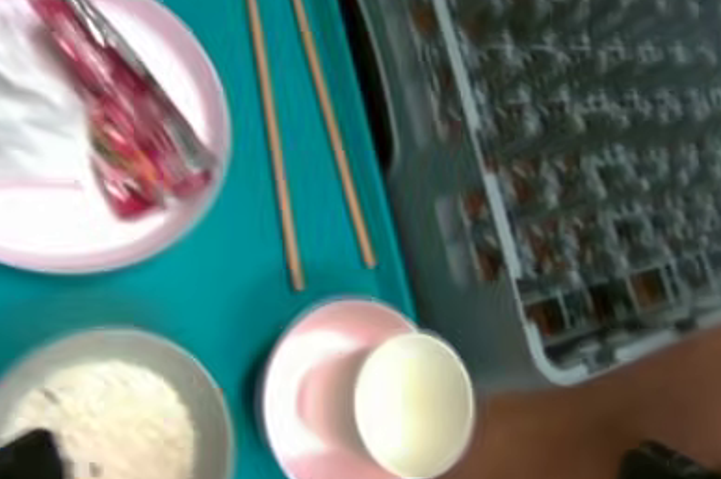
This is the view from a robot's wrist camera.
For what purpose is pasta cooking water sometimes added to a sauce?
To thicken and bind it
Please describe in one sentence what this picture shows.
The picture shows a teal surface holding a pink plate with a red wrapped item, a pair of wooden chopsticks, a bowl with pale contents, and a white cup with a pink dish, beside a grey container with a grid-like interior.
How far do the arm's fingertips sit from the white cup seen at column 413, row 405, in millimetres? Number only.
249
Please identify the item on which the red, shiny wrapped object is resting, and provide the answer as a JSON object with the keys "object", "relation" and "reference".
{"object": "red shiny wrapped object", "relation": "on", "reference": "pink plate"}
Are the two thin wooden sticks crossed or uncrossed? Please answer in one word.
Uncrossed
